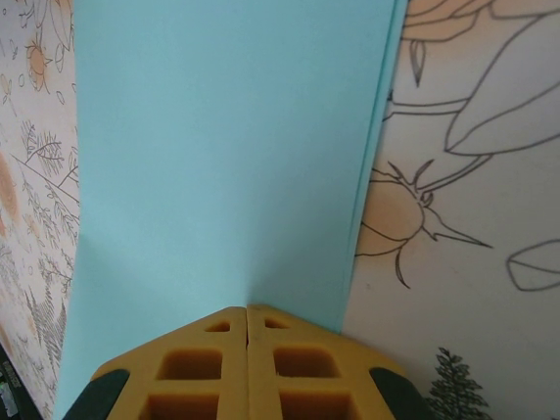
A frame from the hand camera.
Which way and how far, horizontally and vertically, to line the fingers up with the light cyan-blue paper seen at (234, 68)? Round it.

left: 0.00 m, up: 0.06 m

